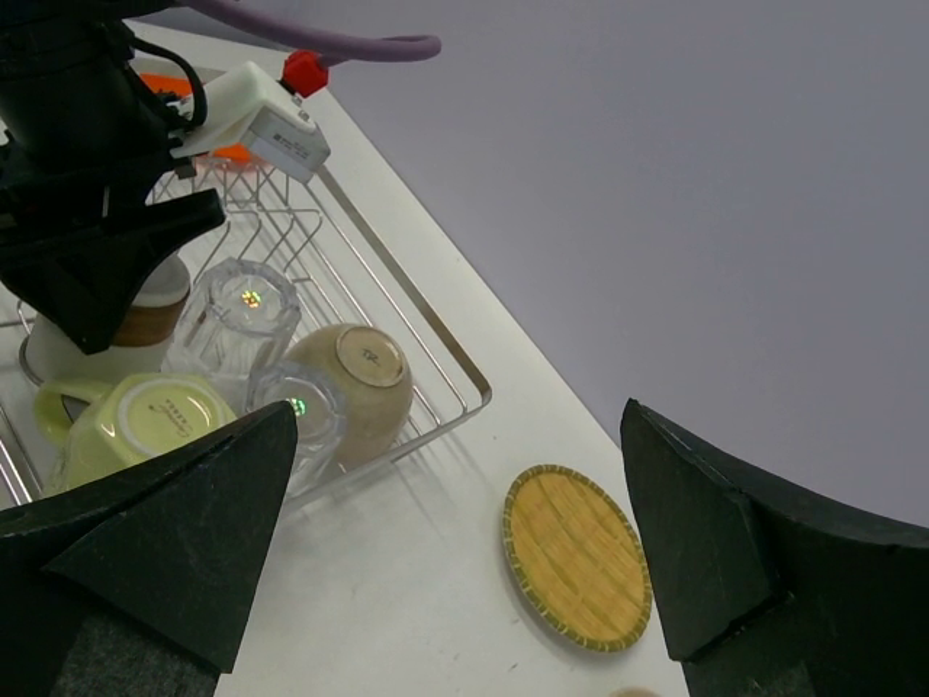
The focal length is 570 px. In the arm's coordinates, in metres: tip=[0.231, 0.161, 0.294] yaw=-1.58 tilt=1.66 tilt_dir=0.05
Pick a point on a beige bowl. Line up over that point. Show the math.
Beige bowl: at (356, 385)
Going straight down, the gripper lands at: (198, 691)
Error right in the picture ~ 0.029 m
Error up in the picture ~ 0.185 m
Picture right, in the arm's axes = (cos(yaw), sin(yaw)) = (cos(-1.58), sin(-1.58)) = (-0.009, -1.000)
Picture up, in the arm's axes = (-sin(yaw), cos(yaw)) = (1.000, -0.009)
Move = error right * picture right + error up * picture up = 0.029 * (-0.009, -1.000) + 0.185 * (1.000, -0.009) = (0.185, -0.031) m
Goal = tip + move = (0.231, 0.161) + (0.185, -0.031) = (0.416, 0.130) m
Distance to move = sqrt(0.185**2 + (-0.031)**2) = 0.188 m
Lined up before the move (within 0.02 m)? 0.188 >= 0.02, so no
